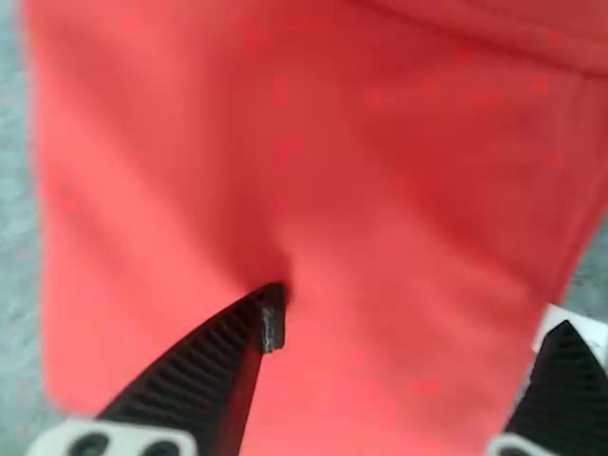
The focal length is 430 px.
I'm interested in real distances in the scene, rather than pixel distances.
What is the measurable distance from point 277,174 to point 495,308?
0.081 metres

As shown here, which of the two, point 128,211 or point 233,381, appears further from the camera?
point 128,211

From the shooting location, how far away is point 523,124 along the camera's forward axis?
0.122 meters

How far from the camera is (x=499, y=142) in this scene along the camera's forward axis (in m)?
0.125

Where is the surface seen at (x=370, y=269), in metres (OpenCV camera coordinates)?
(0.019, 0.014, 0.142)

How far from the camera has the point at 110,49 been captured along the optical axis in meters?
0.119

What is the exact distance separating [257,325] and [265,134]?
0.055 m

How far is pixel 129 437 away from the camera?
0.236ft

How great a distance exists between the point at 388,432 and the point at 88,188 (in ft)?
0.451

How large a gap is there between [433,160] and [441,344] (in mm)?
61

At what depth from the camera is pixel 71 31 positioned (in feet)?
0.384

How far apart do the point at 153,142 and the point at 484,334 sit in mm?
120

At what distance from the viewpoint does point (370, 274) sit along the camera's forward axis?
5.62 inches

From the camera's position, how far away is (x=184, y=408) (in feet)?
0.274

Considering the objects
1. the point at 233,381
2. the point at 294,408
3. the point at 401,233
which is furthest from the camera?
the point at 294,408

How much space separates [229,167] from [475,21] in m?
0.079

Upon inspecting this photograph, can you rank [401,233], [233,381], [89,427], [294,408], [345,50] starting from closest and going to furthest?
[89,427]
[233,381]
[345,50]
[401,233]
[294,408]

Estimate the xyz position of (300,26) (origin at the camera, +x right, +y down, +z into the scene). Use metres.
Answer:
(-0.003, -0.054, 0.114)

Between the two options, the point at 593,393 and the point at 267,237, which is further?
the point at 267,237

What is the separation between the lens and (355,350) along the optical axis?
0.146m

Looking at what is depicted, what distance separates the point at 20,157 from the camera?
0.132 metres

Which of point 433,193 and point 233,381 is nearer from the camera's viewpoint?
point 233,381

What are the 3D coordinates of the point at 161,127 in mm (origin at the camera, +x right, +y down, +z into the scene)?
(-45, -30, 127)
